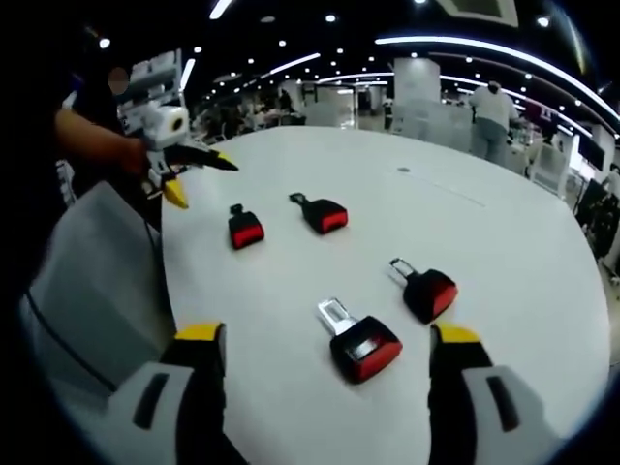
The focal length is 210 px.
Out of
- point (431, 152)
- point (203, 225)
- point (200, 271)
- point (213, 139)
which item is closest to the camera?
point (200, 271)

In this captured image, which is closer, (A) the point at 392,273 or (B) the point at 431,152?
(A) the point at 392,273

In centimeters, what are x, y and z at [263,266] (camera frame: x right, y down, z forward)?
(-6.9, 3.7, 26.1)

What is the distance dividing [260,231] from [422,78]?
5.57 m

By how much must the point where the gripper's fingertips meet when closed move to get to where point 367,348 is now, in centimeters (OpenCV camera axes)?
(3.6, 2.3, 1.4)

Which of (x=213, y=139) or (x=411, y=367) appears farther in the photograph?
(x=213, y=139)

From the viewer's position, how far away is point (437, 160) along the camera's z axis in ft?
2.07

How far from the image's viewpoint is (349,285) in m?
0.23

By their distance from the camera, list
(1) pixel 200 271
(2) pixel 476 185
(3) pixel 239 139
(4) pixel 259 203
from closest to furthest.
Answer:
(1) pixel 200 271, (4) pixel 259 203, (2) pixel 476 185, (3) pixel 239 139

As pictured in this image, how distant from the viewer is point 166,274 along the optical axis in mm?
255

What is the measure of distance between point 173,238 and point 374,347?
0.39 meters

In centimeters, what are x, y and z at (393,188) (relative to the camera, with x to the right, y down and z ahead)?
(17.4, -11.2, 42.9)

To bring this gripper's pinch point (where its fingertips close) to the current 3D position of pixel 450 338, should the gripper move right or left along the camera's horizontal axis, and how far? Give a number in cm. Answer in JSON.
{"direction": "right", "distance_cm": 6.4}

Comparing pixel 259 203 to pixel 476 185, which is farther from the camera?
pixel 476 185

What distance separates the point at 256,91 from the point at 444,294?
627.9 centimetres

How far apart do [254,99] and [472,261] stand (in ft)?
20.16

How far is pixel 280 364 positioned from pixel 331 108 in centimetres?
216.1

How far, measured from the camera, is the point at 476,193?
1.346 ft

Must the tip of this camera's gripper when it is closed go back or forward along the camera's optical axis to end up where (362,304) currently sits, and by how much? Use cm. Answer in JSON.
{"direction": "forward", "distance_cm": 7.9}

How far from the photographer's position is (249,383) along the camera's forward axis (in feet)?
0.46

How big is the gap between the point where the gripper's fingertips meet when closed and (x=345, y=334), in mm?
39

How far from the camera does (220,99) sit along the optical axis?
13.773 feet

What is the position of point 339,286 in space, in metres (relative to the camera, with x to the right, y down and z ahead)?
(0.026, 0.054, 0.227)

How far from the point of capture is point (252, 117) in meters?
4.61

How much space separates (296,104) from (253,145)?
5.16 m

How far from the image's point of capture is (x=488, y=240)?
26.3 cm

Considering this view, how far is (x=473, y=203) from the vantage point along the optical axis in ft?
1.19
